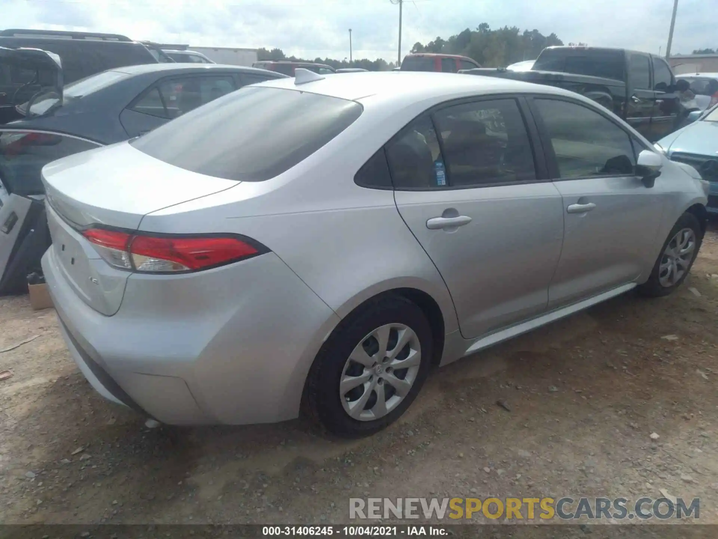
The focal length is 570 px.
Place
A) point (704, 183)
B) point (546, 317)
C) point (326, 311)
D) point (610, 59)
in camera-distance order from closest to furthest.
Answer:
point (326, 311), point (546, 317), point (704, 183), point (610, 59)

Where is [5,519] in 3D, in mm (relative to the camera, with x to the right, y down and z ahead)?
(-1375, 973, 2209)

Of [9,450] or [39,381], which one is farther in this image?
[39,381]

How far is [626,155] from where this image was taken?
3645 millimetres

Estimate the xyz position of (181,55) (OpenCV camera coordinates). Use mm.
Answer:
(-4146, -5013, 13289)

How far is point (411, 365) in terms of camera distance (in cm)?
269

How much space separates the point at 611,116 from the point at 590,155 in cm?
39

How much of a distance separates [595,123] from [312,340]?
2386 millimetres

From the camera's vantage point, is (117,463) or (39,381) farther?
(39,381)

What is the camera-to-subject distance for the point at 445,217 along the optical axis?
8.54 feet

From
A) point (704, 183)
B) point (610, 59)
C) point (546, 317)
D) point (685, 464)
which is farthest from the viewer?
point (610, 59)

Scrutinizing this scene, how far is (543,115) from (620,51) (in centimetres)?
688

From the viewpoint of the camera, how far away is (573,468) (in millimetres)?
2574

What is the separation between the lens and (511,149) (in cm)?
302

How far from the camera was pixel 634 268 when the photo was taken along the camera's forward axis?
3.80 meters

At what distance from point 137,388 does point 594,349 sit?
2.80 metres

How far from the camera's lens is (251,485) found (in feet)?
7.91

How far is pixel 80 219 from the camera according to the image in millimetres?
2217

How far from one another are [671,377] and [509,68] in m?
7.55

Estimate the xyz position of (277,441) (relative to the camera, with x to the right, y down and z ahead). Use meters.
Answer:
(-0.38, 0.81, 2.67)

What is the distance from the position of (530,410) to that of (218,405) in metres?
1.67

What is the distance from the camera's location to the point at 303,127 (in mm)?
2512

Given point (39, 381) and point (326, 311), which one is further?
point (39, 381)
